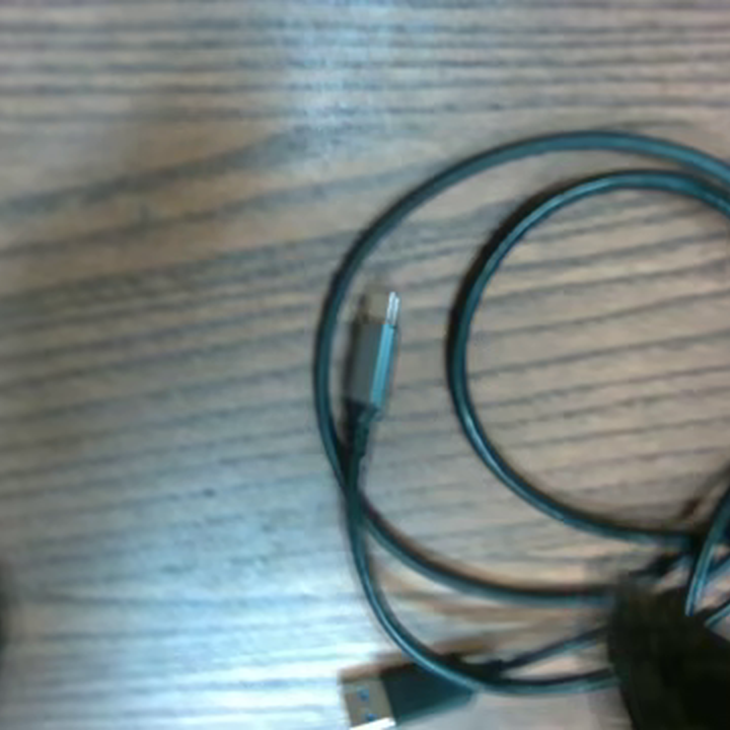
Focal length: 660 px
(1) what correction lines the end effector up with the flat USB plug @ x=390, y=696? horizontal and vertical
Answer in centimetres. Round it.
Solution: 3 cm right, 11 cm down
(2) Follow the gripper's pointing line: does it get within 3.9 cm of the small silvery plug @ x=376, y=351? Reply YES or NO.
Solution: YES
(3) How much more forward travel do the fingers need to be level with the small silvery plug @ x=376, y=351? Answer in centimetres. Round it.
Solution: ~8 cm
(4) what is distance of the flat USB plug @ x=390, y=696 to the camera
Answer in centimetres. Round it.
Solution: ~20 cm
